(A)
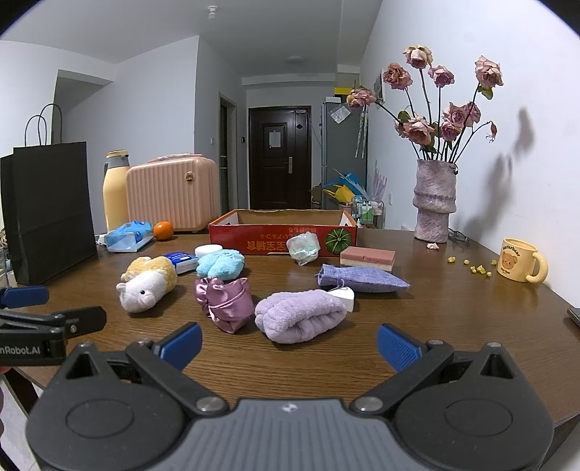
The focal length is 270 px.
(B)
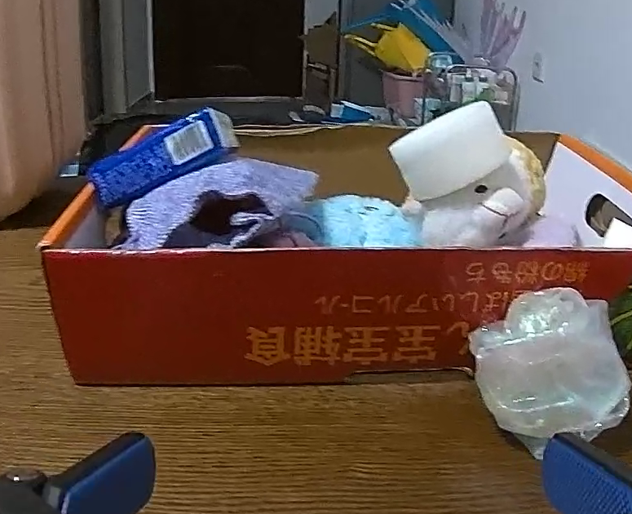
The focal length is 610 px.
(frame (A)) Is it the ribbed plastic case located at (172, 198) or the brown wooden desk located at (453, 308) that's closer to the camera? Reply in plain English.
The brown wooden desk, I think.

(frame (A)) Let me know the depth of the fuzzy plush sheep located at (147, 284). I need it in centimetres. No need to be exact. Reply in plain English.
About 36 cm.

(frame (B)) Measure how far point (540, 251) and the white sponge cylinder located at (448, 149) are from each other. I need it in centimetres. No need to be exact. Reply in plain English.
They're about 8 cm apart.

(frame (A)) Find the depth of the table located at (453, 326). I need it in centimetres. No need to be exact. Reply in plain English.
32 cm or so.

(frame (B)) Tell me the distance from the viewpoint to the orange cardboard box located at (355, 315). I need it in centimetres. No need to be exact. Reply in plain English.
Roughly 26 cm.

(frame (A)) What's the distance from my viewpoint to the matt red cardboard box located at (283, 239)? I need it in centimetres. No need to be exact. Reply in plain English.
59 cm or so.

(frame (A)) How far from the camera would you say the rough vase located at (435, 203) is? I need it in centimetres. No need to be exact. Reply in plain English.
Looks like 67 cm.

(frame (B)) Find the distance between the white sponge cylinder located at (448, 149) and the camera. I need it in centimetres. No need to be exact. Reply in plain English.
Maybe 30 cm.

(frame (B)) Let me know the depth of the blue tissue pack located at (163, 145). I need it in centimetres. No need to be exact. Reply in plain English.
Maybe 30 cm.

